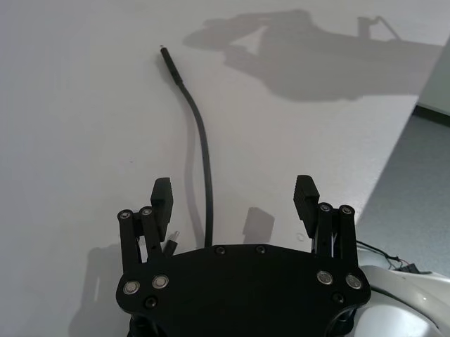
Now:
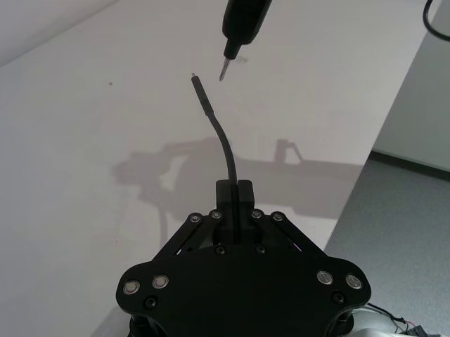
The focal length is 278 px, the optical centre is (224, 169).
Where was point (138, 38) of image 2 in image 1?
out of view
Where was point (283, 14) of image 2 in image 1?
out of view
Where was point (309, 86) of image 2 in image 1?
out of view
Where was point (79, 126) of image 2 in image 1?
[70, 28]
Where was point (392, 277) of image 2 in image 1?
[385, 219]
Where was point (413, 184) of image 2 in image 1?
[417, 130]
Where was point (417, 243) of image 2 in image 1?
[413, 188]
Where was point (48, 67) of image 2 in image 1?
out of view
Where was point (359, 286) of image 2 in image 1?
on the gripper
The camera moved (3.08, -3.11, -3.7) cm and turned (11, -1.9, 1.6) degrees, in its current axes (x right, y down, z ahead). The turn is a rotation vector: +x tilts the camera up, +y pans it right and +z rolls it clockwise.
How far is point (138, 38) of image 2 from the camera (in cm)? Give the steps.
Same point in image 1: out of view, so can't triangulate
Depth by eye ≈ 46.7 cm
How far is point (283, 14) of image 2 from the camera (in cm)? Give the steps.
Same point in image 1: out of view, so can't triangulate
Depth by eye ≈ 48.8 cm
